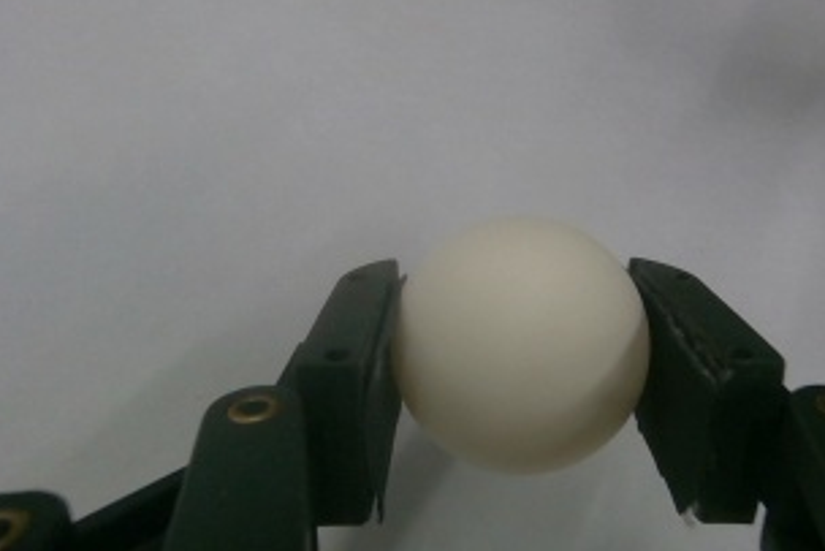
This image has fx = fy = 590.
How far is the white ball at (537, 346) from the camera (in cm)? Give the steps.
Actual size ≈ 3.3 cm
Opposite edges: (394, 346), (647, 346)
Size in pixels = 647 - 394 = 253 px
Depth = focal length × actual size / size in pixels = 590 × 3.3 / 253 = 7.7 cm
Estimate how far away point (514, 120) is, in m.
0.20
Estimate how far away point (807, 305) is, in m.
0.18
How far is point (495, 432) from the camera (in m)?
0.07
